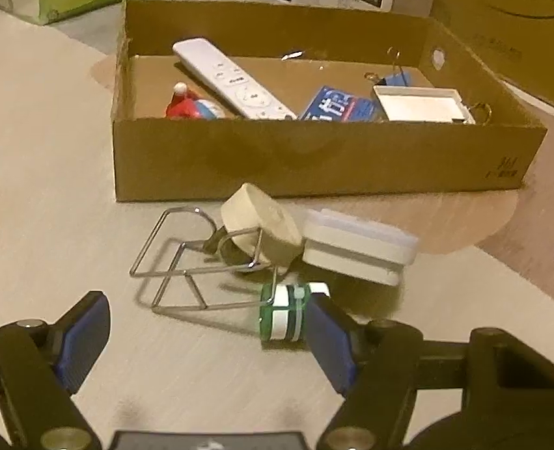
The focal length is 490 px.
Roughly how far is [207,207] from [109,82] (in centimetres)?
18.0

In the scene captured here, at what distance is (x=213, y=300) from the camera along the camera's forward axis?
0.26 meters

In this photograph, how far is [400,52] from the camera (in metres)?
0.51

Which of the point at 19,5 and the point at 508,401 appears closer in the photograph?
the point at 508,401

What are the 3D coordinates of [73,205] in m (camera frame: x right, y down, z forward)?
(-0.131, -0.012, 0.293)

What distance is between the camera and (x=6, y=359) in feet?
0.26

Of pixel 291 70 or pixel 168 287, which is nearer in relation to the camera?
pixel 168 287

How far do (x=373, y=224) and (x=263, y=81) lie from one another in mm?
230

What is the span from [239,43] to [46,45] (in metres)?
0.20

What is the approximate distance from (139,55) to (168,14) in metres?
0.05

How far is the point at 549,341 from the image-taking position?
0.923 feet

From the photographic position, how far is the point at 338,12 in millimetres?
455

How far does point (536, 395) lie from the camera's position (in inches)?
2.78

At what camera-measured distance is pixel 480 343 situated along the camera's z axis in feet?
0.30

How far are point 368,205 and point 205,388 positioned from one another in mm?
180

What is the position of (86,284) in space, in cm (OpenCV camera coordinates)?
(-10.4, 3.4, 25.4)

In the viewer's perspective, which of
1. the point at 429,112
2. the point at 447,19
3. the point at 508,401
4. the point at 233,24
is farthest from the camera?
the point at 447,19

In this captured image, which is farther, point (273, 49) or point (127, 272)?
point (273, 49)

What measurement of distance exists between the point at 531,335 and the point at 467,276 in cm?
6.1

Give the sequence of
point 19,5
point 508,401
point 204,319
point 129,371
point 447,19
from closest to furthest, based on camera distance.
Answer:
point 508,401
point 129,371
point 204,319
point 19,5
point 447,19

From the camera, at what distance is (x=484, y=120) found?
407 mm

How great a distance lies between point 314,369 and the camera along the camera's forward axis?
0.804 ft

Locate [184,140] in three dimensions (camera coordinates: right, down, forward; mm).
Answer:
(-54, -49, 276)
